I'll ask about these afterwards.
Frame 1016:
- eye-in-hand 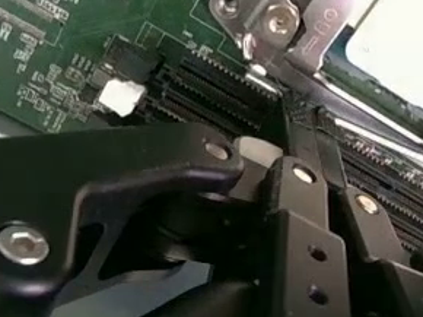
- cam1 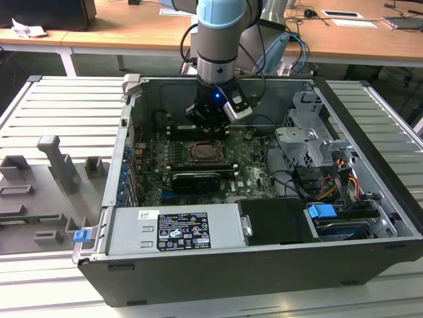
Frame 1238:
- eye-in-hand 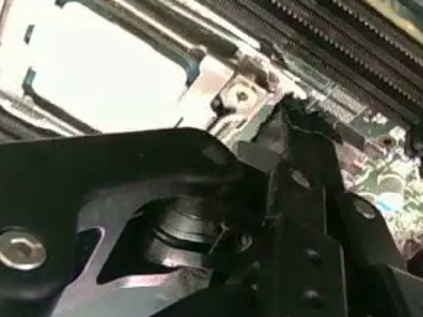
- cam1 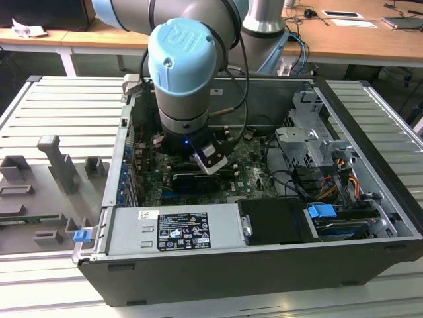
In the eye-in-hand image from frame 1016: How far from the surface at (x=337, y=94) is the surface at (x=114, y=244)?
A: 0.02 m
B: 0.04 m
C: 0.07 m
C
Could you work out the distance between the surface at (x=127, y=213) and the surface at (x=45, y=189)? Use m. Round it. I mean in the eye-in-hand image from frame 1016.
0.02 m
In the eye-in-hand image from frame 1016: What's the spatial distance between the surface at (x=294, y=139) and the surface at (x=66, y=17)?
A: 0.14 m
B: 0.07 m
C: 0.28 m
B
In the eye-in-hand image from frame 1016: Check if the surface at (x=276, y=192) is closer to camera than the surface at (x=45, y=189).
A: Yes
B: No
B
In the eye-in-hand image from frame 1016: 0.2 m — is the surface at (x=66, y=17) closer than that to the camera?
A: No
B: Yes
B
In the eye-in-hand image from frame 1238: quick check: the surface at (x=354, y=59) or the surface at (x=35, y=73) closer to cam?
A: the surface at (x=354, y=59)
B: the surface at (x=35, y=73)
A
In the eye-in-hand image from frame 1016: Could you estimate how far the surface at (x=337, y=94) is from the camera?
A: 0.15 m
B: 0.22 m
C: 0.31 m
A
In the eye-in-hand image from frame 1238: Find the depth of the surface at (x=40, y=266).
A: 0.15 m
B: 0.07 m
B
